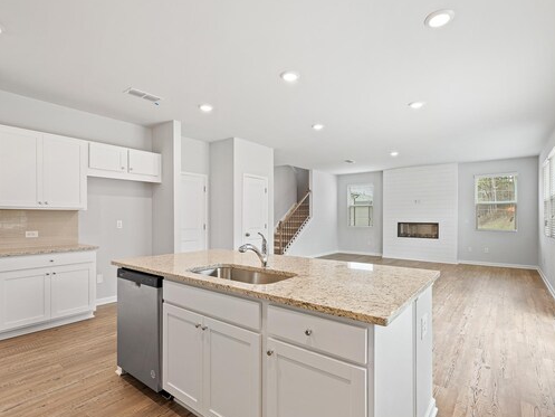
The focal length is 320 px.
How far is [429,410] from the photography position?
1.93 metres

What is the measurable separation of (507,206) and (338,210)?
15.0 feet

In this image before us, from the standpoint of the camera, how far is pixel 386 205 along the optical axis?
9.34 meters

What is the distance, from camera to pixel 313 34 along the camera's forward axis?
8.09 feet

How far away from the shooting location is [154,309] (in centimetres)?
220

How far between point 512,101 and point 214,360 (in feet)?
14.0

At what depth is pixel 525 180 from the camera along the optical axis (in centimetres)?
745

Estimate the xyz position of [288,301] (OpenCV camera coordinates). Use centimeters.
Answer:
(5, 41, 142)

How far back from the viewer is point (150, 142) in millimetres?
5047

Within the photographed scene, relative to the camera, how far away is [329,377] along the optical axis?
4.30ft

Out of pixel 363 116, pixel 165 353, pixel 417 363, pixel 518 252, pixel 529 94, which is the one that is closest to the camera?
pixel 417 363

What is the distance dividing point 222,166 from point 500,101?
413 cm

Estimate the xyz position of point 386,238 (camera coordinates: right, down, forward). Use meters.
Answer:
(3.21, 0.89, 9.33)

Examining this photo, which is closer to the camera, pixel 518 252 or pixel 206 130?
pixel 206 130

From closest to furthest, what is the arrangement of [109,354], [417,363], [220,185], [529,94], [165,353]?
1. [417,363]
2. [165,353]
3. [109,354]
4. [529,94]
5. [220,185]

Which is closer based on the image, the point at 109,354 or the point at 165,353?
the point at 165,353

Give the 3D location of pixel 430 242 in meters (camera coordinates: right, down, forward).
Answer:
(4.14, 0.91, 8.59)

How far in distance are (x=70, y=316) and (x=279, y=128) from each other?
3733 mm

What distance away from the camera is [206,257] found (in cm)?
278

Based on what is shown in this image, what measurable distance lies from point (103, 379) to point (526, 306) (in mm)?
5178

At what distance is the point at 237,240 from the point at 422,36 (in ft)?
13.4

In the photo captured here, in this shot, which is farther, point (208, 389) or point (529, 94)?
point (529, 94)

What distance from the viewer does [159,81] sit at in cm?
335
